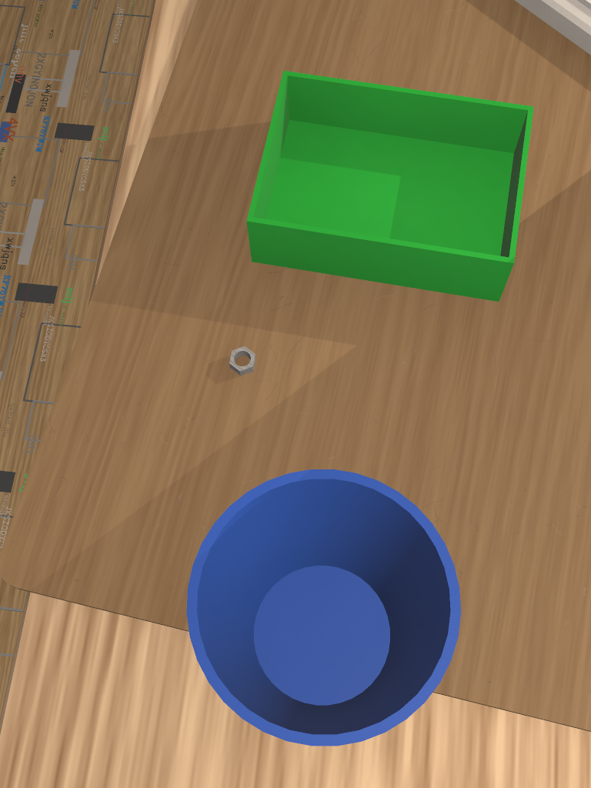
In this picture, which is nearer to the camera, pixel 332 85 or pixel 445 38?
pixel 332 85

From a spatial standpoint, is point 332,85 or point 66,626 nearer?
point 66,626

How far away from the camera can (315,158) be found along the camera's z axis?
0.418m

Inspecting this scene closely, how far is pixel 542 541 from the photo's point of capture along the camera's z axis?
1.173 ft

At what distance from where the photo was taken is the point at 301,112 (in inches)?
16.51

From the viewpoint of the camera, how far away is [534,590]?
35.1cm

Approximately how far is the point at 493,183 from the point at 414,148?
38mm

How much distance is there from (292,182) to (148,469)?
0.140m

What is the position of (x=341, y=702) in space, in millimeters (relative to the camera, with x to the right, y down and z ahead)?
(16, 108, 334)

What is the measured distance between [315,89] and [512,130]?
8.5cm

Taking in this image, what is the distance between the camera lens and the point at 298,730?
0.263 metres

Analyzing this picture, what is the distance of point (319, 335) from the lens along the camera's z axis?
0.390 metres

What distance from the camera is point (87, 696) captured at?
343mm

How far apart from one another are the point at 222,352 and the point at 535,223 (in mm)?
145

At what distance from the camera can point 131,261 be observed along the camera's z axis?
405mm

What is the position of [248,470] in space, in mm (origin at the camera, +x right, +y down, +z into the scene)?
(-18, 30, 370)
